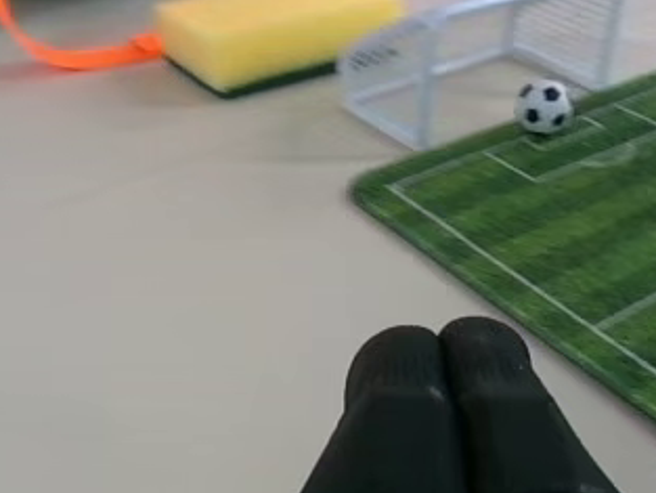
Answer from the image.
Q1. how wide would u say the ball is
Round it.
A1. I'd say 2 centimeters.

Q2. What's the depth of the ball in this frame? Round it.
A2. 33 centimeters.

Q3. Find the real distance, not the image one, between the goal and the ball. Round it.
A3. Straight line: 8 centimeters.

